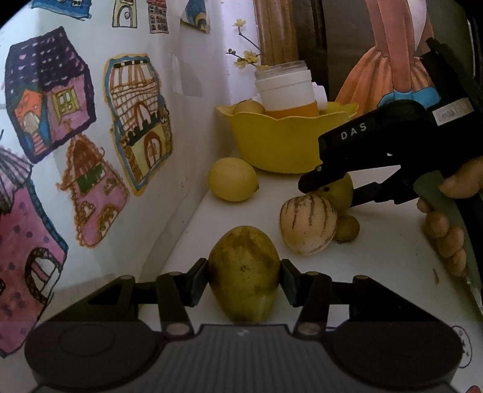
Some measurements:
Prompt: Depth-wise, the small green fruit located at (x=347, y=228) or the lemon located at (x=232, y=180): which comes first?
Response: The small green fruit, I think.

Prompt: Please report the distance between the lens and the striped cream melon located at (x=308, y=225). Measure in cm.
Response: I'd say 17.1 centimeters.

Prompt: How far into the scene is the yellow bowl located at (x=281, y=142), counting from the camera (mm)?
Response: Estimated at 269 millimeters.

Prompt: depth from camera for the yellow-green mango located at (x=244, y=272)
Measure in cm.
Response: Roughly 12.2 centimeters.

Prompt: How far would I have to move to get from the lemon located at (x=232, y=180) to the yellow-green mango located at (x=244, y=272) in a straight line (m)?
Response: My estimate is 0.147 meters.

